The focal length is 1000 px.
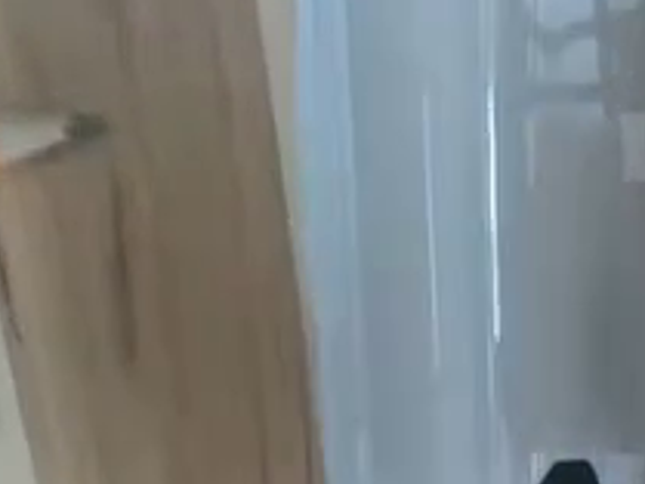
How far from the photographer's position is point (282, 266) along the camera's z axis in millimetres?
137

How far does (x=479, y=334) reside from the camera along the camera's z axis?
0.130m

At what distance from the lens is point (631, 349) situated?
123 mm

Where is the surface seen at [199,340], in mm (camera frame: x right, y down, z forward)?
(-16, 14, 143)

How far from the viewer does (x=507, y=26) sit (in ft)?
0.399

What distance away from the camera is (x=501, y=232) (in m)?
0.126

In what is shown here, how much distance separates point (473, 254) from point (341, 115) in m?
0.024

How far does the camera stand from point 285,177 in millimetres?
135

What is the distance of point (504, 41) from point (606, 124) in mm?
16

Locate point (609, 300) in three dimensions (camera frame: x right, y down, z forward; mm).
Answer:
(36, 7, 123)

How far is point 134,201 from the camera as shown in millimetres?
142

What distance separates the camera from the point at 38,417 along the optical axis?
0.152 m

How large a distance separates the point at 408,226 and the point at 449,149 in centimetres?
1.1

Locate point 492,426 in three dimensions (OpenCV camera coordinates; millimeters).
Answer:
(23, 25, 131)

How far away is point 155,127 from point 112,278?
2.2cm

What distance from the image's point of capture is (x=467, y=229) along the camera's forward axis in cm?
12.8

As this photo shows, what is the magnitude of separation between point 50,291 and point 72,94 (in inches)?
1.07
